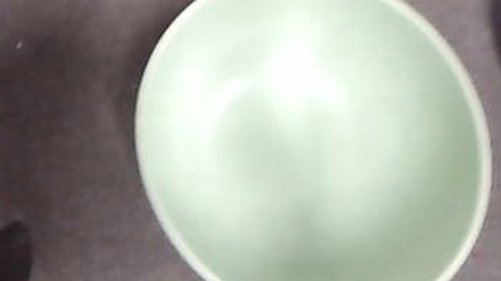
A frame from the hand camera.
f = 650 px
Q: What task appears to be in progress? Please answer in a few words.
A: Possibly approaching or handling a bowl.
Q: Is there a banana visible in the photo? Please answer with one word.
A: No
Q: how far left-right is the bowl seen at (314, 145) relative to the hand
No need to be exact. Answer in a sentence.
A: Measured sideways from the fingers, the position of the bowl seen at (314, 145) is 17 mm to the right.
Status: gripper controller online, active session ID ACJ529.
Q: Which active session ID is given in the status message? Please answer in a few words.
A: Session ID ACJ529.
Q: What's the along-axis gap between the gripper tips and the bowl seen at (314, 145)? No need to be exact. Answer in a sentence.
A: Depth-wise, along the approach, the bowl seen at (314, 145) lies in front of the fingers by 159 mm.
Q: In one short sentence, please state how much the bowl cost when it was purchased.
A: The purchase price of the bowl cannot be determined from the photo.
